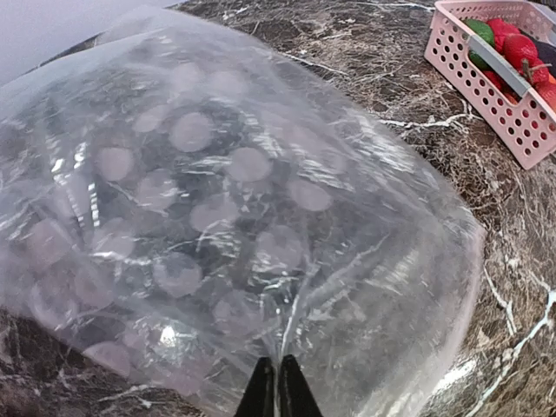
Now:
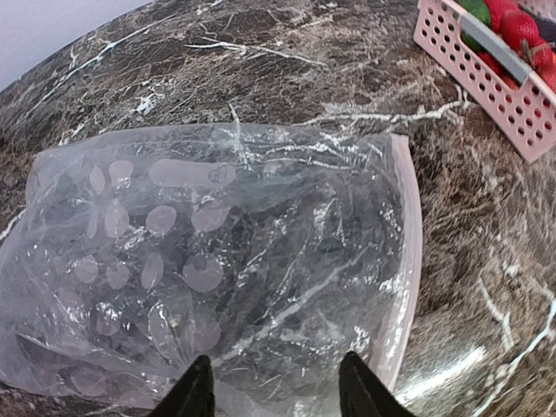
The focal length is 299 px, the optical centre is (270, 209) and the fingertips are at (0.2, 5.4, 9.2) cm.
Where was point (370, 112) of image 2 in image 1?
[387, 118]
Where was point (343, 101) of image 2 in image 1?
[363, 107]
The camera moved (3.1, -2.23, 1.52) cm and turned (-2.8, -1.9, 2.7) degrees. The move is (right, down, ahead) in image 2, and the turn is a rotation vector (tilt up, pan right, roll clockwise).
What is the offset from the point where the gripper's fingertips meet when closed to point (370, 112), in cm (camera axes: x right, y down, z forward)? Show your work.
In image 1: (387, 118)
Lens distortion: too large to triangulate
Estimated depth ≈ 25.3 cm
Right of the camera ≈ 9.1 cm
Down from the camera ≈ -8.9 cm
From the fingertips = (right, down, depth) - fingertips = (9.1, -8.9, 25.3) - (0.2, 5.4, 9.2) = (8.9, -14.3, 16.1) cm
Between the fingers? no
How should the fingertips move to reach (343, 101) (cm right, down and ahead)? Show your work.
In image 1: (363, 107)
Lens distortion: too large to triangulate
Estimated depth ≈ 26.0 cm
Right of the camera ≈ 6.8 cm
Down from the camera ≈ -10.1 cm
From the fingertips = (right, down, depth) - fingertips = (6.8, -10.1, 26.0) - (0.2, 5.4, 9.2) = (6.6, -15.5, 16.8) cm
Between the fingers? no
